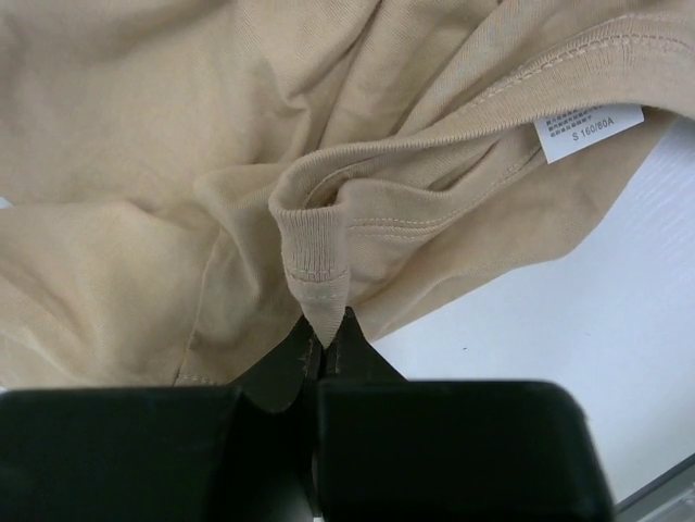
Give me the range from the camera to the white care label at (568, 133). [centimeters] 14.2 centimeters
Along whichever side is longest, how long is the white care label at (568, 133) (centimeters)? 3.4 centimeters
